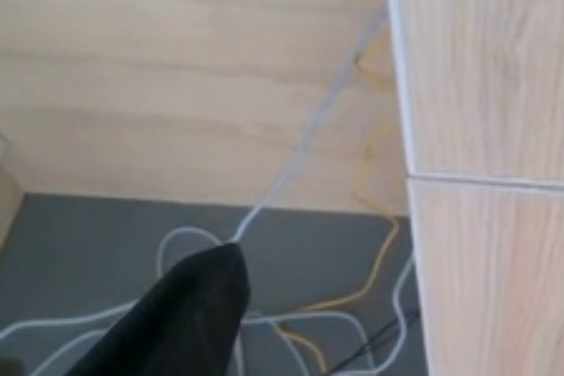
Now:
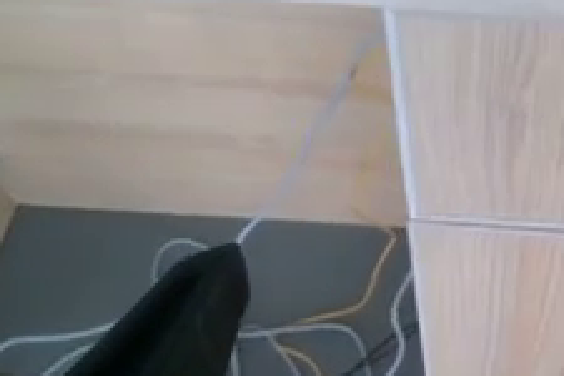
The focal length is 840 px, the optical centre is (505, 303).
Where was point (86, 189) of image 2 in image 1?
[93, 177]
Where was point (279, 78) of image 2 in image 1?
[284, 66]
